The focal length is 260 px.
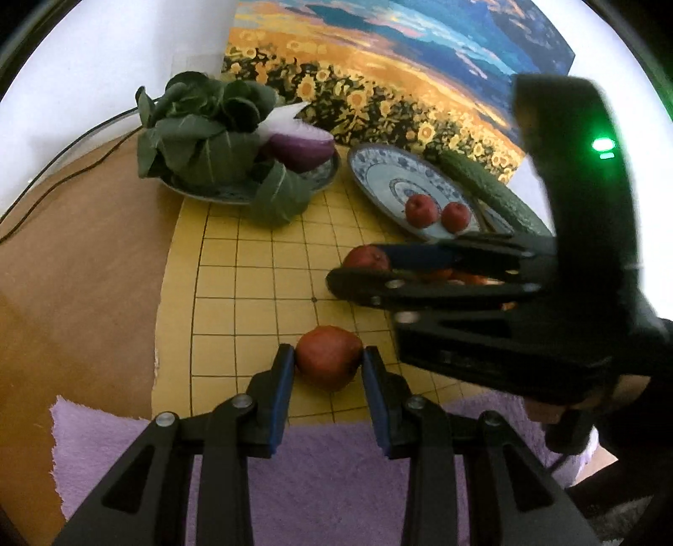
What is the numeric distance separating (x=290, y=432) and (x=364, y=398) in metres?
0.046

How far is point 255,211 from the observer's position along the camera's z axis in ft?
0.523

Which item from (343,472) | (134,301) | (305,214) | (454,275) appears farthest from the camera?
(305,214)

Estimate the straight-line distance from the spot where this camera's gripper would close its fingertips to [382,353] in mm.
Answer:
41

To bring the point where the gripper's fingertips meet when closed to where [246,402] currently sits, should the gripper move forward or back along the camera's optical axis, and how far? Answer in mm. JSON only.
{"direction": "back", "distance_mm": 53}

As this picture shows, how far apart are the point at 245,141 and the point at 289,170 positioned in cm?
3.9

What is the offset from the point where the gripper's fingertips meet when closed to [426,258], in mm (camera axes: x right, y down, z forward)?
(63, -52, 20)

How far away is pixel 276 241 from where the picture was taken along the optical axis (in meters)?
0.173

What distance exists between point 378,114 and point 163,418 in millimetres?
355

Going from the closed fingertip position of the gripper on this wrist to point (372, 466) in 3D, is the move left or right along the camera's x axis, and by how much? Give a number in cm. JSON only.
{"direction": "right", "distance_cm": 2.4}

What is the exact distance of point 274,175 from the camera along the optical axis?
6.04 inches

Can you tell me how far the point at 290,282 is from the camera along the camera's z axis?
15.9 cm

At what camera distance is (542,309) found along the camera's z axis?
0.065 metres

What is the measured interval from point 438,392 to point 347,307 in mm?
84

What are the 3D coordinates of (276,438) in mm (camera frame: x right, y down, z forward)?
(-15, 49, 71)

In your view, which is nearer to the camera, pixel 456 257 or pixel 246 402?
pixel 246 402

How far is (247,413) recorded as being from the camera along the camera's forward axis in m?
0.073

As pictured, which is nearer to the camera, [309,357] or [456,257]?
[309,357]

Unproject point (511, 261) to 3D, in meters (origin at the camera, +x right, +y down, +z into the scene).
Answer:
(0.102, -0.013, 0.114)

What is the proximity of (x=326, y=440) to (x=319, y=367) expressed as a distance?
39mm

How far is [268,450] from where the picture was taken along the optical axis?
65 mm

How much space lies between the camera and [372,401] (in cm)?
9.1

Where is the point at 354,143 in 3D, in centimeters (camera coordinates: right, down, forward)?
(3.9, -18.9, 30.3)

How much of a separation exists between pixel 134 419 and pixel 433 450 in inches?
5.02

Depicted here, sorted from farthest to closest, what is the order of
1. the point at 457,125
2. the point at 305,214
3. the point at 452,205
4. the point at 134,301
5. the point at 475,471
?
the point at 457,125, the point at 452,205, the point at 305,214, the point at 134,301, the point at 475,471

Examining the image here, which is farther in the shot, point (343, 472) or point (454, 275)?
point (454, 275)

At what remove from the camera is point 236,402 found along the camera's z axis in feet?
0.252
